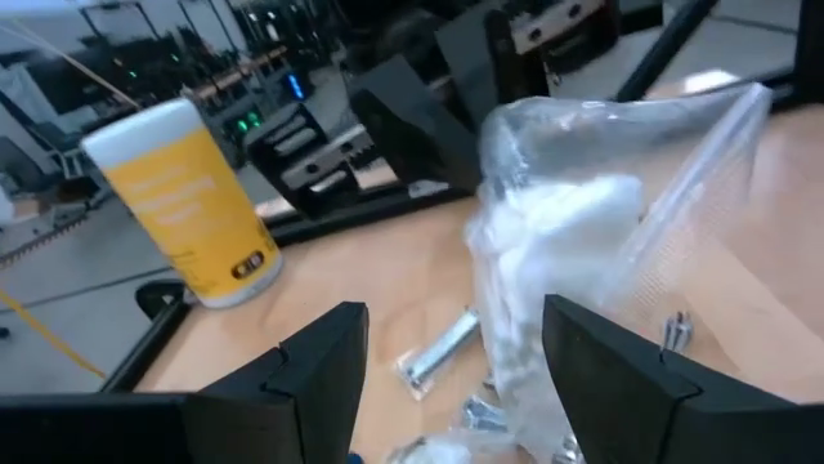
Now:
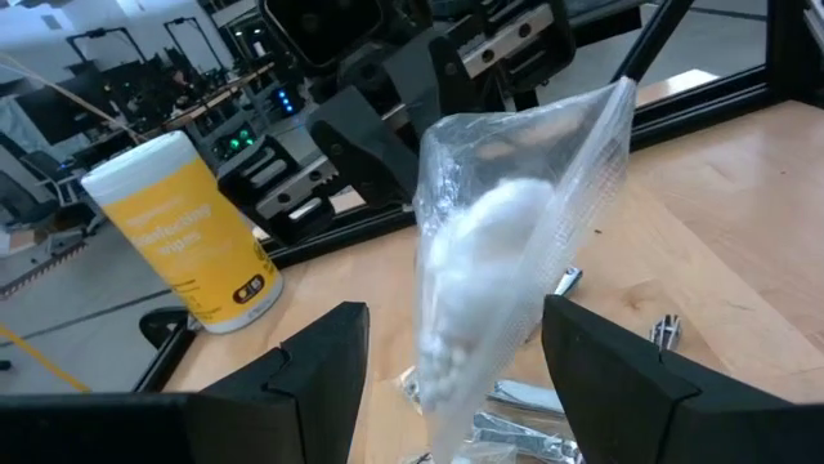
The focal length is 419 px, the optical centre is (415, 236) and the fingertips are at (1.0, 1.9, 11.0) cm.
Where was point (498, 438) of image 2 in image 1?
[498, 428]
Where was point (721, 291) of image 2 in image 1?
[737, 293]
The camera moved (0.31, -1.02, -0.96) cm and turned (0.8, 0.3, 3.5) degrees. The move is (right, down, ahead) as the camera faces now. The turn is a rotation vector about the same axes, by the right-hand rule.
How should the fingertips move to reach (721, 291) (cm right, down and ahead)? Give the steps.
Match in image 1: (737, 293)
Lens distortion: small
Corrected for the turn = (737, 293) rotated by (-0.8, -0.3, -3.5) degrees = (737, 279)
Parallax in x = 737 − 721 = 16 px
Pixels from centre = 737 − 415 = 322 px
Depth = (focal length × move right − pixels from centre × move ahead) / parallax = (419 × 0.31 − 322 × (-0.96)) / 16 = (129.89 − (-309.12)) / 16 = 439.01 / 16 = 27.4 cm
Right of the camera ≈ 20.3 cm
Down from the camera ≈ 3.7 cm
From the fingertips = (right, down, depth) − fingertips = (20.3, 3.7, 27.4) − (1.0, 1.9, 11.0) = (19.3, 1.8, 16.4) cm
Between the fingers? no
